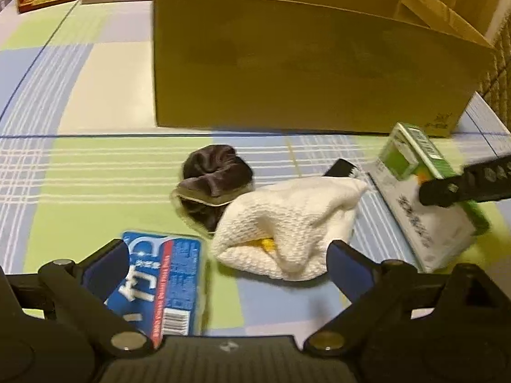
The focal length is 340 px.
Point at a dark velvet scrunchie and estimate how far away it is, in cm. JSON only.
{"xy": [215, 178], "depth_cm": 22.6}
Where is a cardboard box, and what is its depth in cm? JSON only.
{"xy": [306, 55], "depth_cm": 25.6}
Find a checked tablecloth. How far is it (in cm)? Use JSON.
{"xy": [10, 155], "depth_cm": 26.2}
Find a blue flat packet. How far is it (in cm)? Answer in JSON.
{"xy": [160, 282], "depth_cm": 17.5}
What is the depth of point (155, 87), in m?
0.271
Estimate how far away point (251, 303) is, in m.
0.204
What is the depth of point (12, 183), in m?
0.243
